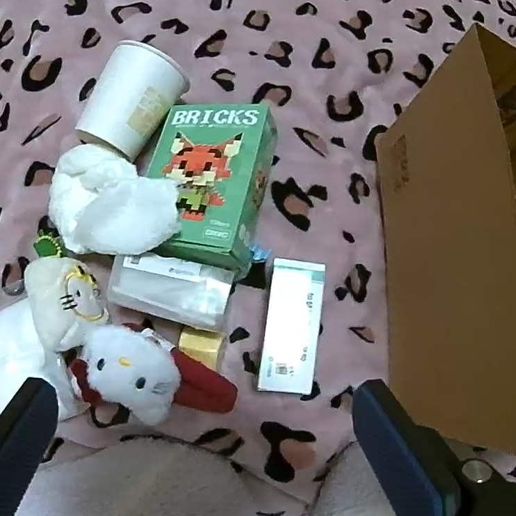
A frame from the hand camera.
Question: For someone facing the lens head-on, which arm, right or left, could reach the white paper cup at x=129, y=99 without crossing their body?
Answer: right

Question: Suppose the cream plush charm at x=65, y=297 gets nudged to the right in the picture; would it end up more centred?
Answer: yes

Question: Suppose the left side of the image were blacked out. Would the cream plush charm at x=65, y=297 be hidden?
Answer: yes

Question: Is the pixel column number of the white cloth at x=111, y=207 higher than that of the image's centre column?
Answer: no

